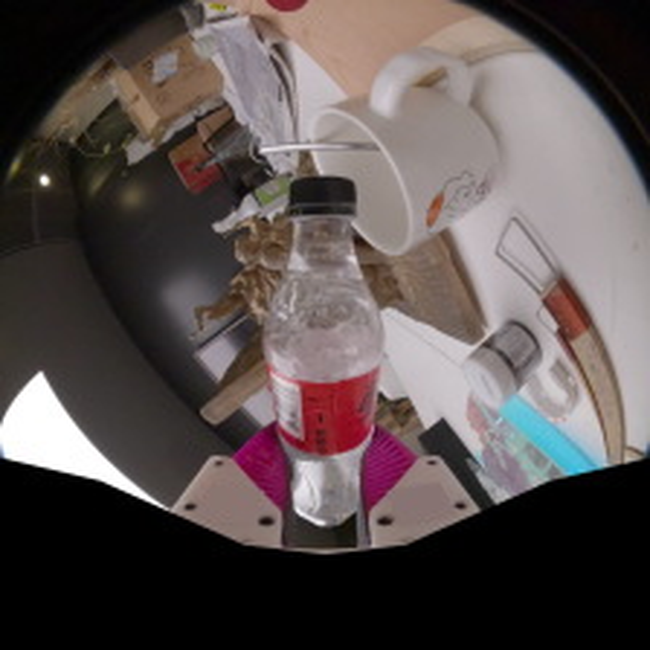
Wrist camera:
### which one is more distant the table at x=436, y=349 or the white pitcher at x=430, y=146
The table

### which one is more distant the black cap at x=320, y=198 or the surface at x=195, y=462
The surface at x=195, y=462

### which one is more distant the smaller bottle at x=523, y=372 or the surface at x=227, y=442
The surface at x=227, y=442

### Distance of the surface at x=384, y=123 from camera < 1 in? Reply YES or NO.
NO

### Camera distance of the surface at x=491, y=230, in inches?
5.8 in

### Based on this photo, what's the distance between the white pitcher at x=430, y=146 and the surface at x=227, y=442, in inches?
127.4 in

